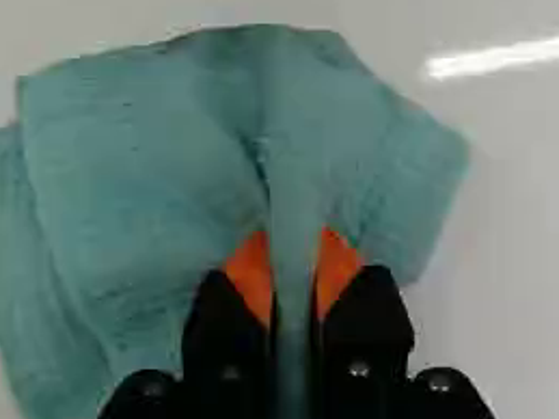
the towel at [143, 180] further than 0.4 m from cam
No.
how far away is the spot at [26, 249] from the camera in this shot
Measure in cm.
19.2 cm from the camera.
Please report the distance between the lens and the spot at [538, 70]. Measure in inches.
Approximately 9.5 in.
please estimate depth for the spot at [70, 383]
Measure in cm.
Approximately 19.3 cm.
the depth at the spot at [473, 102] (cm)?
Estimated at 23.9 cm.
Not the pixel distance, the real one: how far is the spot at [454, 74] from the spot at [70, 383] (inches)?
Around 8.3 in, point to point.
